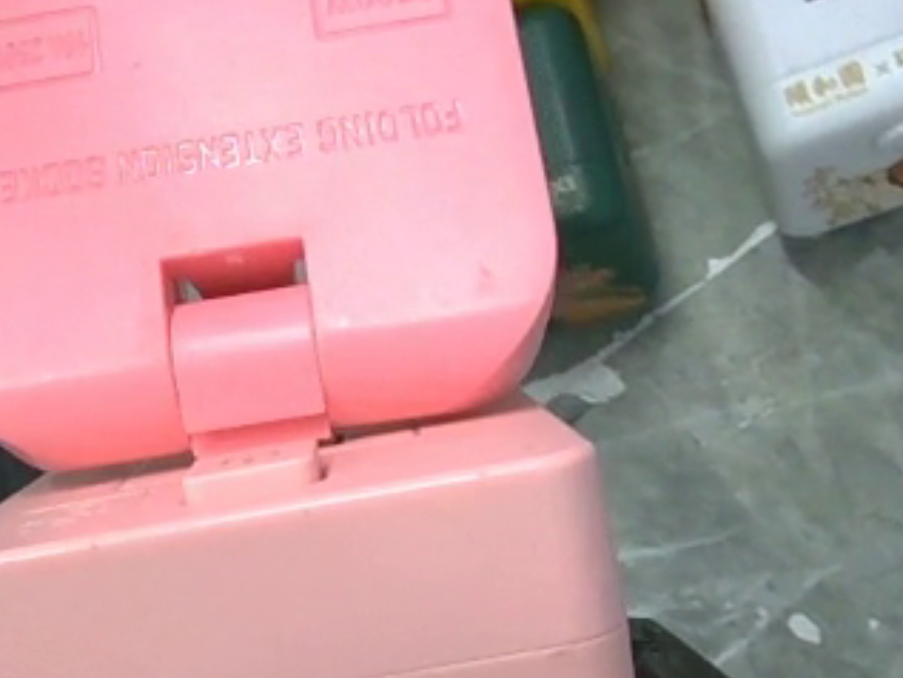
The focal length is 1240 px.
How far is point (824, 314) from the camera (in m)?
0.30
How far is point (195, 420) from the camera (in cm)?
12.1
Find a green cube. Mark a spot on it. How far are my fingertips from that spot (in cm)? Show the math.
Where the fingertips would meet: at (339, 637), depth ≈ 14.9 cm
Green cube: at (593, 200), depth ≈ 26.5 cm
Ahead = object depth − fingertip depth = 26.5 − 14.9 = 11.6 cm
Right of the fingertips ≈ 5.0 cm
Down from the fingertips ≈ -7.9 cm
Straight-line distance = √(ahead² + right² + down²) = √(11.6² + 5.0² + (-7.9)²) = 14.9 cm
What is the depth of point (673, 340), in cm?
31.5
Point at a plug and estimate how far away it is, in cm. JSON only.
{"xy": [881, 44], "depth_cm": 24.7}
